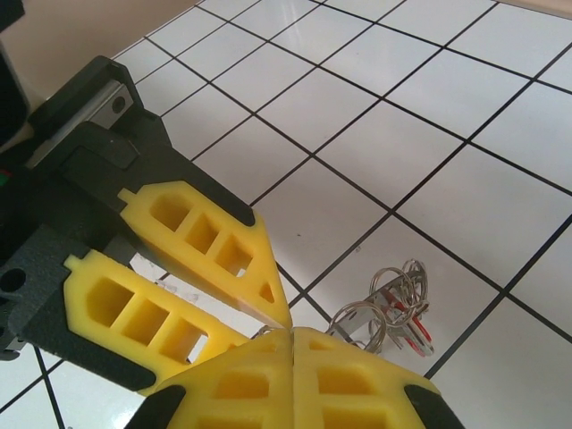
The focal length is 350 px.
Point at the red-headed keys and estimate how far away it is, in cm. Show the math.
Position in the image: (410, 323)
Endpoints: (335, 315), (428, 306)
Apparent span = √((428 − 335)² + (315 − 306)²) = 93 px
Physical span ≈ 6.5 cm
Depth = focal length × physical span ÷ apparent span = 350 × 6.5 ÷ 93 = 24.5 cm
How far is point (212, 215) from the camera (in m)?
0.111
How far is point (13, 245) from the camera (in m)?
0.097
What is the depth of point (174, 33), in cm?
54.6
